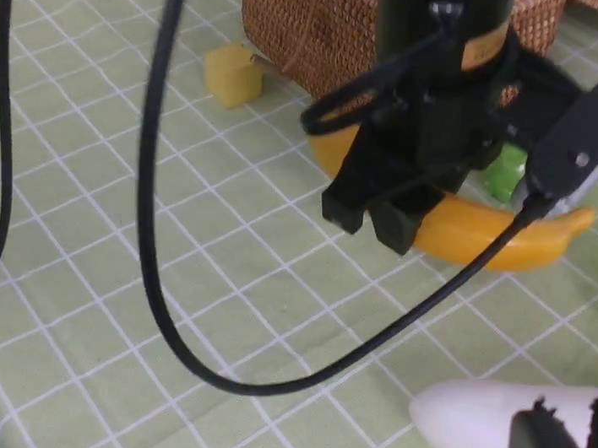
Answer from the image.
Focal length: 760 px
Operator: Depth reading at the yellow cube located at x=232, y=78?
Options: 24.9 inches | 16.5 inches
Robot: 24.9 inches
Operator: How much jaw opening does the yellow cube located at x=232, y=78 require?
Options: 0.5 inches | 0.9 inches | 0.2 inches | 1.8 inches
Robot: 1.8 inches
